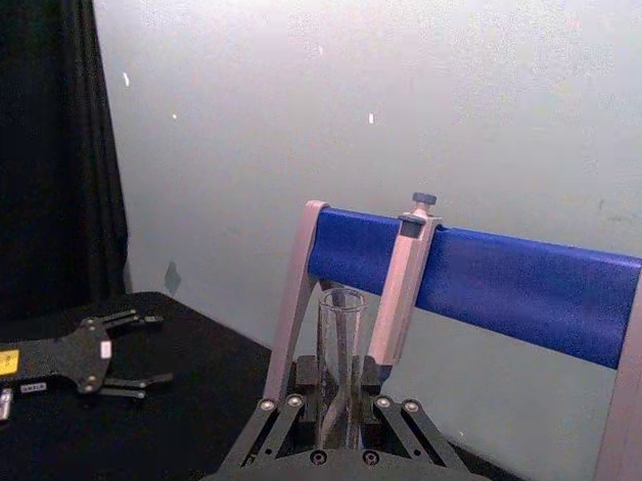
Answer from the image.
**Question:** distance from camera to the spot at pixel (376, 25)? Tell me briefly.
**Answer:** Somewhere near 44.7 cm.

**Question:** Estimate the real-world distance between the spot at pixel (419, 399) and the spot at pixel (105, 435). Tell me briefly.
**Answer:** Somewhere around 36.6 cm.

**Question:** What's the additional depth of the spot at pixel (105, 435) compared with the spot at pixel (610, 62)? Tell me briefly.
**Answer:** 12.8 cm, approximately.

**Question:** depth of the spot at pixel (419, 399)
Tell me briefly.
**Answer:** Depth: 49.0 cm.

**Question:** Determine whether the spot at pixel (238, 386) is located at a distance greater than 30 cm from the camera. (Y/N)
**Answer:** Y

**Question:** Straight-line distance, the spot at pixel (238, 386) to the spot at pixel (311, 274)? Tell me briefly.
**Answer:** About 24.8 cm.

